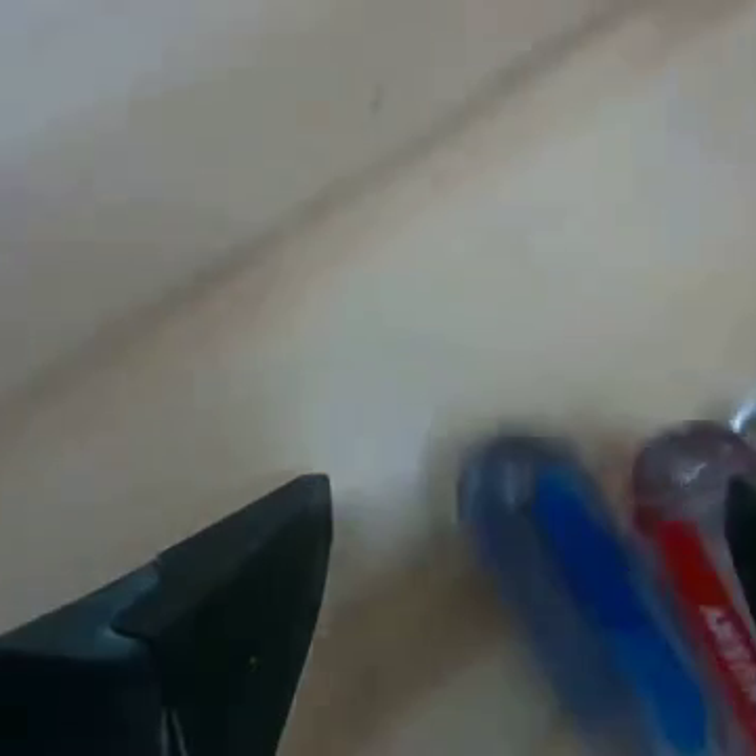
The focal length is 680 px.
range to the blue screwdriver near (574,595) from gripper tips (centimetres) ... 1.7
